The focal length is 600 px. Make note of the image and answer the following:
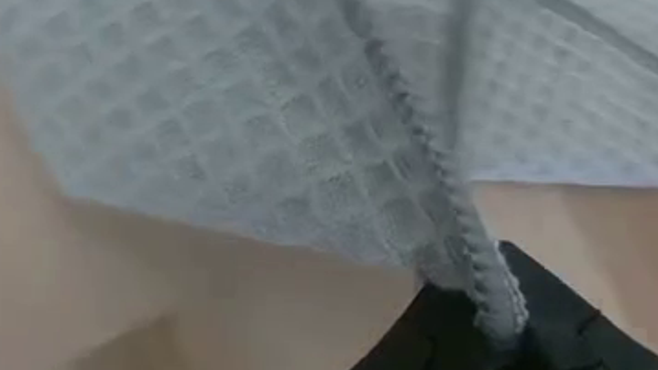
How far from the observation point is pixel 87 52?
142 millimetres

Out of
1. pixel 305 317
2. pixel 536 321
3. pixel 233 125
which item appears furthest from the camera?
pixel 305 317

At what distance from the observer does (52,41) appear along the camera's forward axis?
5.66 inches

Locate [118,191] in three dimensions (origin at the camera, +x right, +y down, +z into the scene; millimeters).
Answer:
(-48, 1, 145)

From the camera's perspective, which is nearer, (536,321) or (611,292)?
(536,321)

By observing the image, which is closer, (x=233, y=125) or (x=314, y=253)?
(x=233, y=125)

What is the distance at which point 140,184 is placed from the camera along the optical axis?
144 millimetres

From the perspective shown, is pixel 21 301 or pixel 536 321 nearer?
pixel 536 321

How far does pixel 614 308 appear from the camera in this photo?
167 mm

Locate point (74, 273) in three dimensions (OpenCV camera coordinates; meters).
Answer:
(-0.060, 0.021, 0.152)

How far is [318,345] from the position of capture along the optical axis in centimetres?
15.8

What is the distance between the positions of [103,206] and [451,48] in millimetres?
98

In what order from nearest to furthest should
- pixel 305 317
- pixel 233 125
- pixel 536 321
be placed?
1. pixel 536 321
2. pixel 233 125
3. pixel 305 317

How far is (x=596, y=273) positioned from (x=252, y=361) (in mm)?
100

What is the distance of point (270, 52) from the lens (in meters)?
0.134

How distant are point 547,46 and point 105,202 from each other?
12.4 cm

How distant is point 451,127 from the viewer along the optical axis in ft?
0.526

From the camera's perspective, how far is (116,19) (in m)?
0.140

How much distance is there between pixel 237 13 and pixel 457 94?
2.46 inches

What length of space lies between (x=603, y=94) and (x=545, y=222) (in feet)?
0.140

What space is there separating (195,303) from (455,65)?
0.092 meters

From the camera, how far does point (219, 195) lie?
5.46 inches

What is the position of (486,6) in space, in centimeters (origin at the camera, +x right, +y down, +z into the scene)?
(4.5, -5.1, 16.3)
